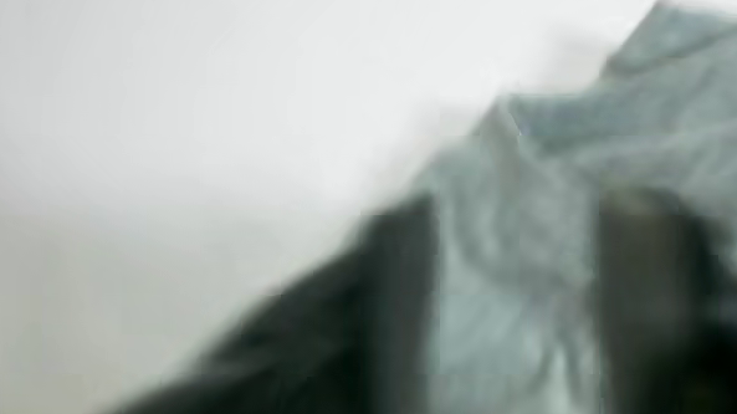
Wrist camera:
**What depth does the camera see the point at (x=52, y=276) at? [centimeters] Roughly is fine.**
Looks like 31 cm.

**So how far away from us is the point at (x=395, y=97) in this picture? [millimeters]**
277 mm or so.

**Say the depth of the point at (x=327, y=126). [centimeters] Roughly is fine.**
It's about 28 cm away.

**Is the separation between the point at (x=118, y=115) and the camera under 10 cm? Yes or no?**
no

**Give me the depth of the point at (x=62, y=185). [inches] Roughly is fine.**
That's 13 in.

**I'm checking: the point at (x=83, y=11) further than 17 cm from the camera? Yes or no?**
yes

